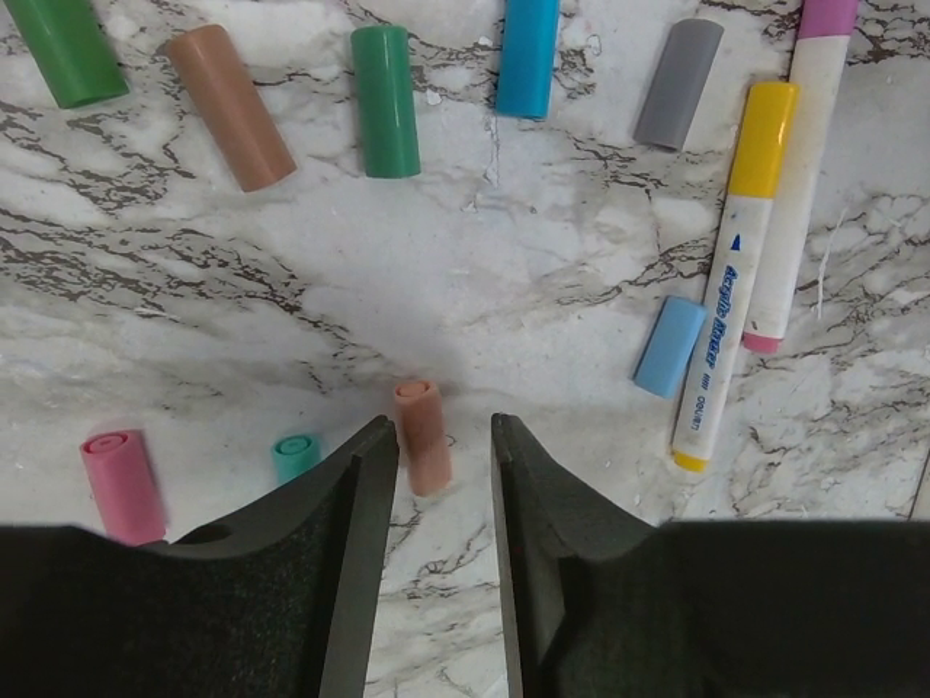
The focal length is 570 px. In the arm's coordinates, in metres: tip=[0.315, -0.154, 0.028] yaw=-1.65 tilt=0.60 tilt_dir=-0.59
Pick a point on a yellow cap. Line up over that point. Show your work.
Yellow cap: pixel (766, 119)
Going straight down, the gripper lands at: (437, 420)
Offset right in the picture ≈ 0.095 m
Offset up in the picture ≈ 0.077 m
Picture right, in the arm's axes = (cos(yaw), sin(yaw)) = (cos(-1.65), sin(-1.65)) = (-0.079, -0.997)
Picture up, in the arm's axes = (-sin(yaw), cos(yaw)) = (0.997, -0.079)
Move = offset right × picture right + offset up × picture up = 0.095 × (-0.079, -0.997) + 0.077 × (0.997, -0.079) = (0.069, -0.101) m
Goal = tip + move = (0.315, -0.154) + (0.069, -0.101) = (0.384, -0.255) m
Length of the move = √(0.069² + (-0.101)²) = 0.122 m
Lined up before the move (within 0.02 m)? 0.122 ≥ 0.02, so no
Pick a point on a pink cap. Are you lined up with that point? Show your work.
Pink cap: pixel (121, 479)
Going straight down, the gripper lands at: (437, 420)
Offset right in the picture ≈ -0.078 m
Offset up in the picture ≈ -0.005 m
Picture right, in the arm's axes = (cos(yaw), sin(yaw)) = (cos(-1.65), sin(-1.65)) = (-0.079, -0.997)
Picture up, in the arm's axes = (-sin(yaw), cos(yaw)) = (0.997, -0.079)
Move = offset right × picture right + offset up × picture up = -0.078 × (-0.079, -0.997) + (-0.005) × (0.997, -0.079) = (0.001, 0.078) m
Goal = tip + move = (0.315, -0.154) + (0.001, 0.078) = (0.316, -0.076) m
Length of the move = √(0.001² + 0.078²) = 0.078 m
Lined up (within 0.02 m)? 0.078 ≥ 0.02, so no
